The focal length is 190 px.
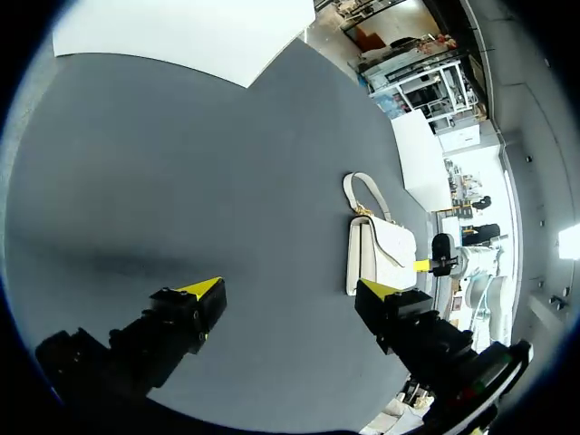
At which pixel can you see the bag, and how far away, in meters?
(381, 256), 0.277 meters

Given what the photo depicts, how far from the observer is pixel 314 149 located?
0.30 metres

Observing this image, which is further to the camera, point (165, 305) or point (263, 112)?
point (263, 112)

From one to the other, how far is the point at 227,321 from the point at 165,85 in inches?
11.47

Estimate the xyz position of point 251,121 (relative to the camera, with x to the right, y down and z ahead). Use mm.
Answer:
(-51, -127, 234)

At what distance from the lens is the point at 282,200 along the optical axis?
0.815 feet

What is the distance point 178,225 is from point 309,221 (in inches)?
6.86

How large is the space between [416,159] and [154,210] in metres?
0.72

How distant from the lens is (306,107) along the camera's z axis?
311 mm

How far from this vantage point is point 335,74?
1.398ft

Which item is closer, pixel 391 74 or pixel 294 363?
pixel 294 363

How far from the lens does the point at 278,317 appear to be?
8.65 inches

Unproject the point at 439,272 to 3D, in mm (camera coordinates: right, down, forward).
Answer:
(360, 135, 341)

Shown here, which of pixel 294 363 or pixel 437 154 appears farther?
pixel 437 154

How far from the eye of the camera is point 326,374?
0.25 metres

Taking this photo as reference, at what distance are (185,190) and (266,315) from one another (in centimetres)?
17.1

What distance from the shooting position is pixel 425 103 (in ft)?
8.97

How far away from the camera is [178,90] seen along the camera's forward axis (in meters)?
0.17
